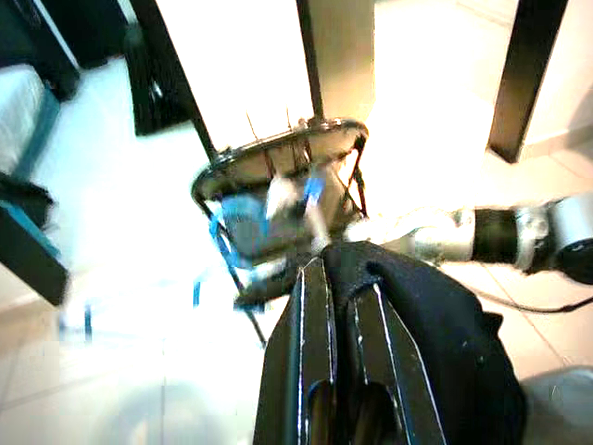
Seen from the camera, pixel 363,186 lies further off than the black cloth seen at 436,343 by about 868 millimetres.
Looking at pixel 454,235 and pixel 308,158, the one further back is pixel 308,158.
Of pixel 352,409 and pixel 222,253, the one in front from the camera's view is pixel 352,409.
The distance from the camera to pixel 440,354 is 95 millimetres.
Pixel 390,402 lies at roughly 68 millimetres from the camera.
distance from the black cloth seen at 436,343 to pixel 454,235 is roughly 265 millimetres
